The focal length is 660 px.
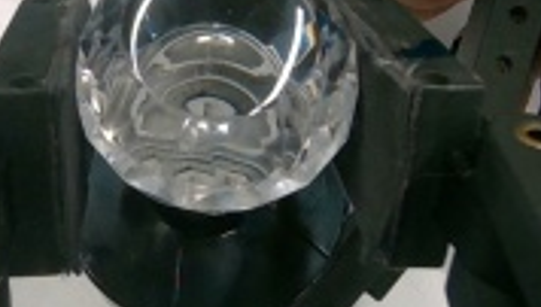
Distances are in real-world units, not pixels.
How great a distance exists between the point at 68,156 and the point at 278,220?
40mm

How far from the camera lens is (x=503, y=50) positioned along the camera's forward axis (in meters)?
0.132

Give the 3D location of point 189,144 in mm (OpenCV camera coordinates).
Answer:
(-10, -1, 82)

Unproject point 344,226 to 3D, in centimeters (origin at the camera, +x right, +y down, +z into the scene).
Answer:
(1.1, 1.2, 11.3)

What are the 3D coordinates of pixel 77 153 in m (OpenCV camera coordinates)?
(-0.025, 0.000, 0.084)

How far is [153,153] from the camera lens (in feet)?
0.269

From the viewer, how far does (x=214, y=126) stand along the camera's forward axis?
8.3 centimetres

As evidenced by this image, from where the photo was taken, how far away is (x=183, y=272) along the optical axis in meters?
0.106

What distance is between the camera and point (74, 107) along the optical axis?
8.2 cm

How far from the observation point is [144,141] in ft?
0.268

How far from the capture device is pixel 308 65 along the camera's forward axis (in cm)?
8.5

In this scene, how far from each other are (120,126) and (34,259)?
20mm

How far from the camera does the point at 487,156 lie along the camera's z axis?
0.080 m

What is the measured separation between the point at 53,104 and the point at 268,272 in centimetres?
4.9

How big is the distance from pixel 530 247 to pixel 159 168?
1.62 inches

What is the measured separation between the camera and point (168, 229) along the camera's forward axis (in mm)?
105
